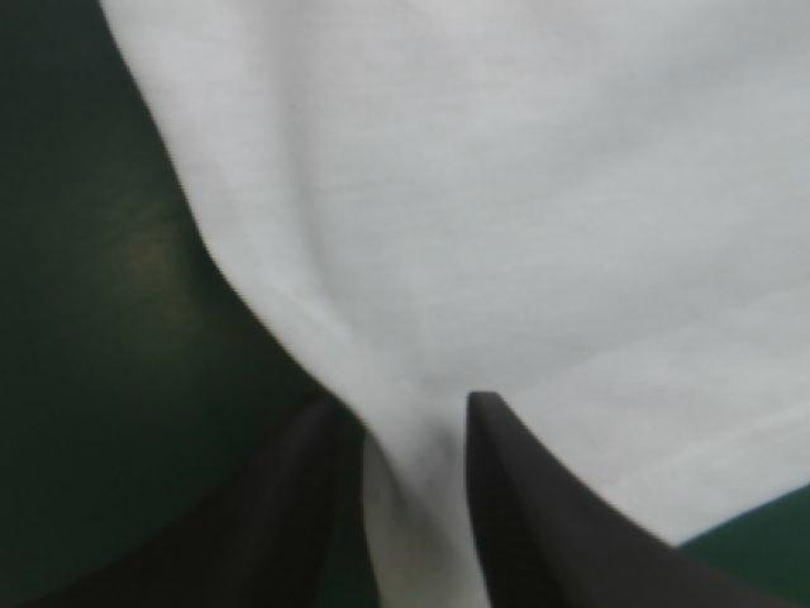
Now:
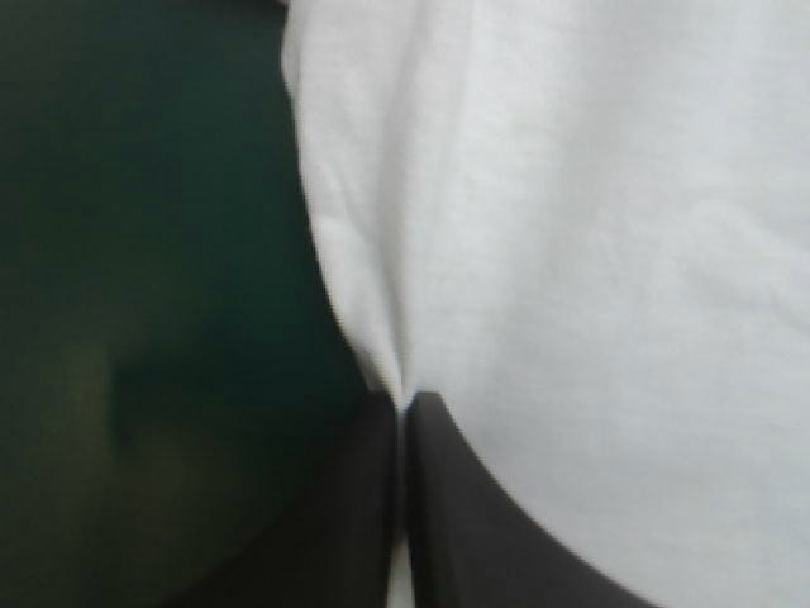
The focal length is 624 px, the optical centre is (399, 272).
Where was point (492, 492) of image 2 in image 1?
on the gripper
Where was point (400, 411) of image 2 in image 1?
on the gripper
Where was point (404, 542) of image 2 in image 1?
on the gripper
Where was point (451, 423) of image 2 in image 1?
on the gripper
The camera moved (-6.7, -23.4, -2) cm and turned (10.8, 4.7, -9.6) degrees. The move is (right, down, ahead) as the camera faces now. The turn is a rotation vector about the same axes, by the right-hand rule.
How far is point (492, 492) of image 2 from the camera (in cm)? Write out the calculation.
In image 1: it moves with the camera, so can't triangulate
Depth by eye ≈ 8.2 cm
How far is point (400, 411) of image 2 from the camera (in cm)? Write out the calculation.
In image 1: it moves with the camera, so can't triangulate
Depth by eye ≈ 10.8 cm
